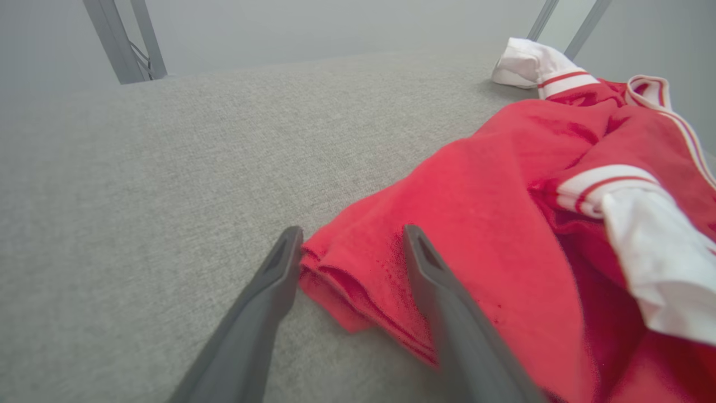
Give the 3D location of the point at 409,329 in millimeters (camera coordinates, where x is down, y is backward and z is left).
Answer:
(38, -90, -17)

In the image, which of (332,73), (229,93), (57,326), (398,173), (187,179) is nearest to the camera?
(57,326)

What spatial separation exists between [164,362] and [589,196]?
166 millimetres

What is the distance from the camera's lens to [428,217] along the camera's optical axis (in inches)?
4.57

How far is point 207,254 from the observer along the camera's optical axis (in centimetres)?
10.5

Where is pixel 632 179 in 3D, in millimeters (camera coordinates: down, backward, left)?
(-14, -110, -114)

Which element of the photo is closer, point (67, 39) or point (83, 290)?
point (83, 290)

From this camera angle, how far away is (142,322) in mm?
86

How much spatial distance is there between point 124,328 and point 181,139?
0.103 meters

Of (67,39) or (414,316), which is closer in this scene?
(414,316)

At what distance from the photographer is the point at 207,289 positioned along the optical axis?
0.317ft

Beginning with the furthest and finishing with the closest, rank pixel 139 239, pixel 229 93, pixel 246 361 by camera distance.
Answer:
pixel 229 93 > pixel 139 239 > pixel 246 361

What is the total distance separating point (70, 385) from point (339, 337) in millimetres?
78

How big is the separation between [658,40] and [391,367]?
3.150ft

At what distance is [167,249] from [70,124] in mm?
120

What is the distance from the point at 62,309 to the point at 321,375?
8.7 cm

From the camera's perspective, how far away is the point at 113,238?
10.3 cm

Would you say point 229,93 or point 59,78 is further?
point 59,78

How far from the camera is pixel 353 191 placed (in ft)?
0.463

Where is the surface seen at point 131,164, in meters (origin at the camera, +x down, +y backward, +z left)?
(-0.024, -0.131, 0.110)

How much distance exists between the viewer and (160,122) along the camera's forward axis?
15.8 cm

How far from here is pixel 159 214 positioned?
0.114 m

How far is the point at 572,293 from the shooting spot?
0.301ft
